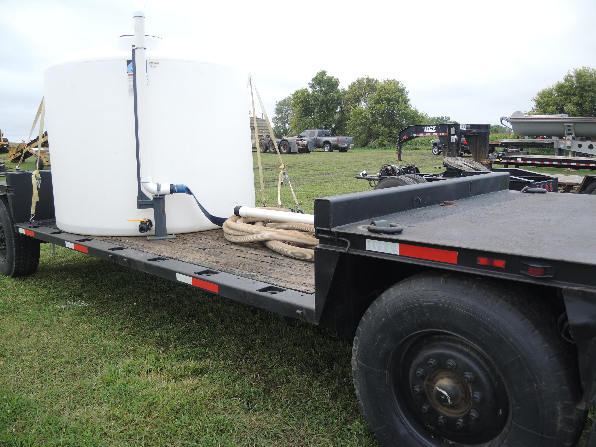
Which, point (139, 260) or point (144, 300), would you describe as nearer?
point (139, 260)

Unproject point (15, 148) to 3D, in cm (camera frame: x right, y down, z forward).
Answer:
(-1532, -405, 2470)

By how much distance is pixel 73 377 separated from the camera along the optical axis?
3145 mm

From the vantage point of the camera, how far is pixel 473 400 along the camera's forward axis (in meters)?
1.88

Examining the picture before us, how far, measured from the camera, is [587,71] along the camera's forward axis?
1518 inches

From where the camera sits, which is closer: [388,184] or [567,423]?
[567,423]

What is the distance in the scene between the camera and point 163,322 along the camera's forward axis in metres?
4.04

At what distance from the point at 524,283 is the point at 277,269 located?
1764 millimetres

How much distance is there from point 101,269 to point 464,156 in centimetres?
2091

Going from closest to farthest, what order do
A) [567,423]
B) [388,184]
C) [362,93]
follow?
[567,423], [388,184], [362,93]

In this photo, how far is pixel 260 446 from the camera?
7.95ft

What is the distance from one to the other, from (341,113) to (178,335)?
221 feet

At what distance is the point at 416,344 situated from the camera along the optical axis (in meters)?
2.07

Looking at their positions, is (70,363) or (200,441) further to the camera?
(70,363)

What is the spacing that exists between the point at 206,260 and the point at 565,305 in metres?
2.50

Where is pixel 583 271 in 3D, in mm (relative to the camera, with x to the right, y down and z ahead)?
(961, 161, 1530)

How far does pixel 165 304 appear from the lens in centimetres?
445

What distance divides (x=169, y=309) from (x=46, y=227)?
1.66 metres

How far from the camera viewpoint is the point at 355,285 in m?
2.41

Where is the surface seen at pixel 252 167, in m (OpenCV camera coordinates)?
(-0.47, -0.59, 4.76)

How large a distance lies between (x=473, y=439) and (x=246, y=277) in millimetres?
1621

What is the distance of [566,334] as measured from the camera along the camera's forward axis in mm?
1733

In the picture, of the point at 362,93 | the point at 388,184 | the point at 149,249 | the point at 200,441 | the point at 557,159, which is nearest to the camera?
the point at 200,441
